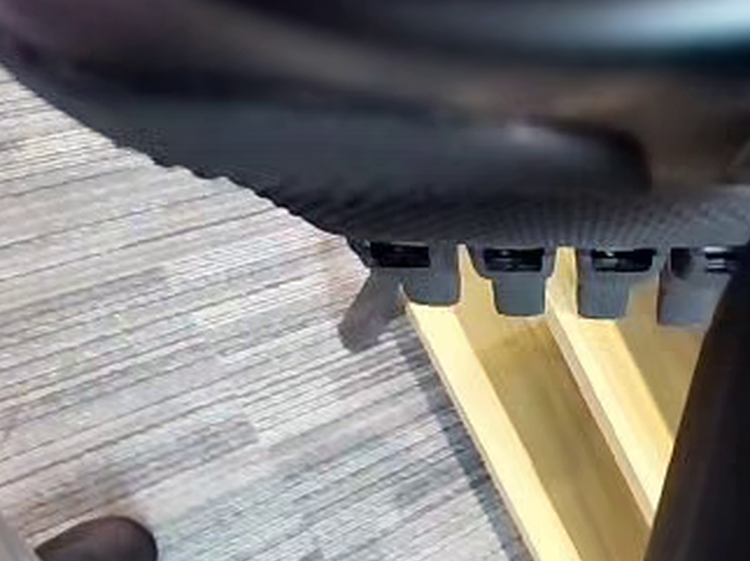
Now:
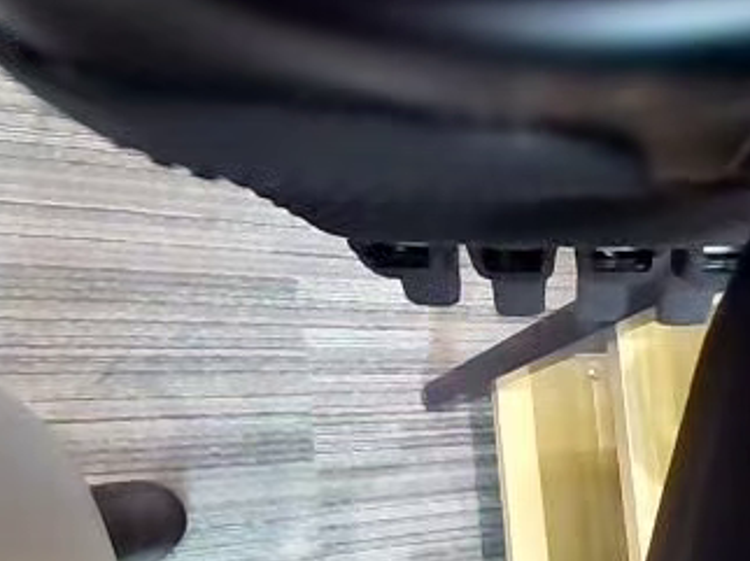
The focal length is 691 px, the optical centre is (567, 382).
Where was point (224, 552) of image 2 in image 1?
[208, 557]
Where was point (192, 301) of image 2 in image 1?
[63, 325]
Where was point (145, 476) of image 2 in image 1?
[95, 513]
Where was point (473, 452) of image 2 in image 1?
[418, 378]
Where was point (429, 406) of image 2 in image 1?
[355, 348]
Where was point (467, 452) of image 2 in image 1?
[411, 380]
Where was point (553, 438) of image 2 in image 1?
[483, 330]
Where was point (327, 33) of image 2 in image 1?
on the gripper
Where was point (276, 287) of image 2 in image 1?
[146, 283]
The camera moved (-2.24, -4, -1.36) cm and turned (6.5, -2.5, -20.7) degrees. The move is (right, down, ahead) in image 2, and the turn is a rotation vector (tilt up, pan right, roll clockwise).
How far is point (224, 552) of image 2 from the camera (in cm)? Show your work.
Same point in image 1: (208, 557)
Lens distortion: small
Without the rotation = (208, 557) rotated by (-6.5, 2.5, 20.7) degrees = (185, 501)
Parallax in y = 501 - 552 = -51 px
Pixels from centre = 501 - 382 = 119 px
Depth = (focal length * move down - pixels from centre * move ahead) / parallax = (691 * (-4) - 119 * (-1.36)) / (-51) = (-2764 - (-161.84)) / (-51) = -2602.16 / (-51) = 51.0 cm
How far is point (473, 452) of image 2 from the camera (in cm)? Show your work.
Same point in image 1: (418, 378)
Lens distortion: small
Without the rotation = (418, 378) rotated by (-6.5, 2.5, 20.7) degrees = (445, 408)
Parallax in y = 408 - 452 = -44 px
Pixels from centre = 408 - 382 = 26 px
Depth = (focal length * move down - pixels from centre * move ahead) / parallax = (691 * (-4) - 26 * (-1.36)) / (-44) = (-2764 - (-35.36)) / (-44) = -2728.64 / (-44) = 62.0 cm
